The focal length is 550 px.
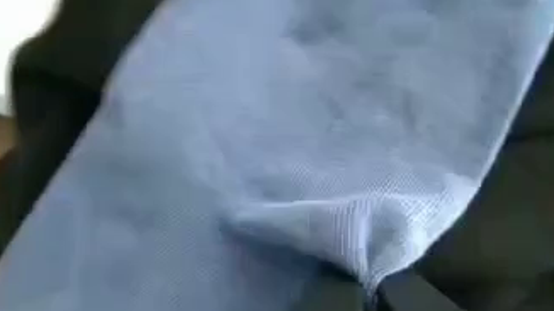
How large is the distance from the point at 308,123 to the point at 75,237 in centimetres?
5.5

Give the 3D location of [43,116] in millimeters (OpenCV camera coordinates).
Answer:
(-65, -11, 156)

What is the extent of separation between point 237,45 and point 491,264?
0.068m

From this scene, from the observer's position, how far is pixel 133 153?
0.376 ft

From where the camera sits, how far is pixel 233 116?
0.112 metres

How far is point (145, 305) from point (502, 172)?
0.257 feet

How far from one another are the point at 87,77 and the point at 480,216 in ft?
0.347

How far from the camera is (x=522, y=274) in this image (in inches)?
4.31

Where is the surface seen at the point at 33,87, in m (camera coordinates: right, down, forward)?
(-0.067, -0.019, 0.156)

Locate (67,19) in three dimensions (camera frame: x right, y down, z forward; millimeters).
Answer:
(-58, -37, 156)

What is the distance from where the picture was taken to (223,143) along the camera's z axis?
11.1cm

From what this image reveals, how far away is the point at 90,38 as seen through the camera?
15.4cm

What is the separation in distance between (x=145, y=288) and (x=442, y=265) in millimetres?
59

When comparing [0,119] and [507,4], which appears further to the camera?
[0,119]

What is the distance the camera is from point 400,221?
94mm

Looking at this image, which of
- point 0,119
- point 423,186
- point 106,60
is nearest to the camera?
point 423,186

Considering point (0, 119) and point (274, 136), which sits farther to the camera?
point (0, 119)

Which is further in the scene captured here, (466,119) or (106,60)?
(106,60)

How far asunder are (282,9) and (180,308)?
6.5cm

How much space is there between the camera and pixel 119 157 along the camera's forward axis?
0.380 ft

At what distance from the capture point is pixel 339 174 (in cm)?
10.4

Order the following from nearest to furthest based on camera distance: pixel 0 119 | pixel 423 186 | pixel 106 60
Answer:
1. pixel 423 186
2. pixel 106 60
3. pixel 0 119

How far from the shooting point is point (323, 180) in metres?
0.104
